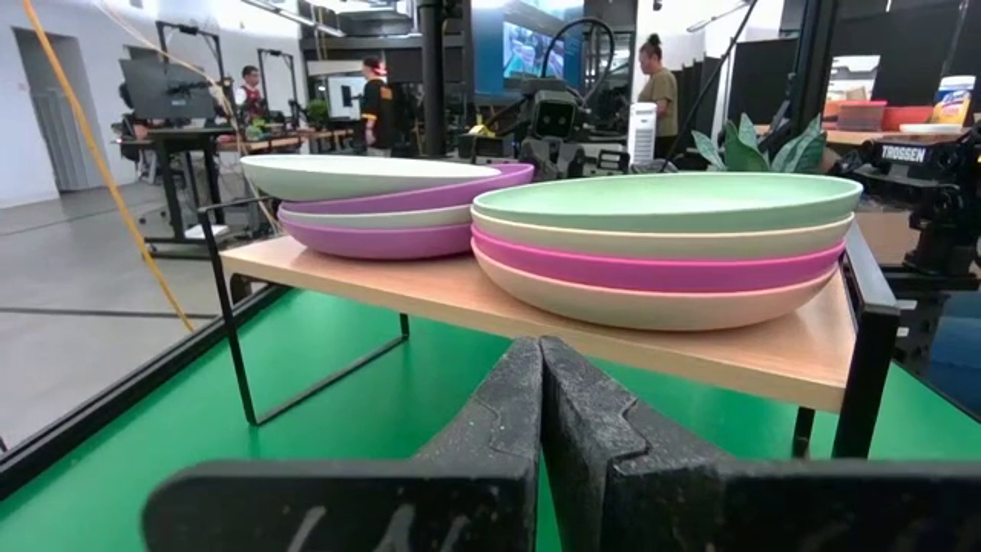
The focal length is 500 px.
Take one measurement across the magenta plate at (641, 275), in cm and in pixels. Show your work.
Actual size ≈ 15.0 cm
Edges: (490, 256), (827, 270)
Size in pixels = √((827 − 490)² + (270 − 256)²) = 337 px
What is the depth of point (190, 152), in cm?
368.8
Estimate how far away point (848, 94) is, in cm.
278.7
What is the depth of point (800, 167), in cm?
60.1
